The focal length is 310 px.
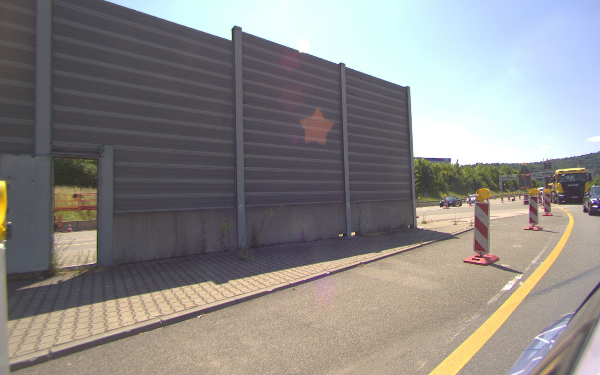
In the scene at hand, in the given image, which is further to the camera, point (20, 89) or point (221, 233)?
point (221, 233)

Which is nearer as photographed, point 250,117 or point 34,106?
point 34,106

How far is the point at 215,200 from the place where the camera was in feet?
25.3

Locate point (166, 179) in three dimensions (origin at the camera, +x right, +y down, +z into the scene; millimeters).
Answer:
(-2946, -94, 7029)

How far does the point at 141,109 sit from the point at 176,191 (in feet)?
6.16

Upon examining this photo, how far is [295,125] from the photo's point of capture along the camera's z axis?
9.41 meters

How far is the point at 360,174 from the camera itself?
11035 millimetres

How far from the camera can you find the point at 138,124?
6774mm

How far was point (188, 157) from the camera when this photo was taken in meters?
7.39

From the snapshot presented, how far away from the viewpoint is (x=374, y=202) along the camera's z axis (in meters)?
11.3

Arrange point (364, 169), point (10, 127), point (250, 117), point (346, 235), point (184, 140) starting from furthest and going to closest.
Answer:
point (364, 169) → point (346, 235) → point (250, 117) → point (184, 140) → point (10, 127)

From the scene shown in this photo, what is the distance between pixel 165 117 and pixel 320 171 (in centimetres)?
481

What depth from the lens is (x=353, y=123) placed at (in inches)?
434

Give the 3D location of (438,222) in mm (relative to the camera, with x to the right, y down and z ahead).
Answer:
(6661, 1719, 14536)

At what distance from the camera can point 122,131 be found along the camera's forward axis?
21.5 ft

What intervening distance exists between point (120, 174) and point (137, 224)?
3.48ft

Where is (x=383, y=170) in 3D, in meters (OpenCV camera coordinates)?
(3.35, -0.48, 11.86)

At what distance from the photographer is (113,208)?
634 centimetres

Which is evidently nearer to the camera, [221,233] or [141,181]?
[141,181]

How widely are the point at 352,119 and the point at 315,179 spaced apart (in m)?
2.79

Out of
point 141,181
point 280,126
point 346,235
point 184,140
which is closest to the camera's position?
point 141,181

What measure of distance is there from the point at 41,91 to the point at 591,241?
13.9 meters

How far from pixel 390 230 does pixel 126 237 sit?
8.85m
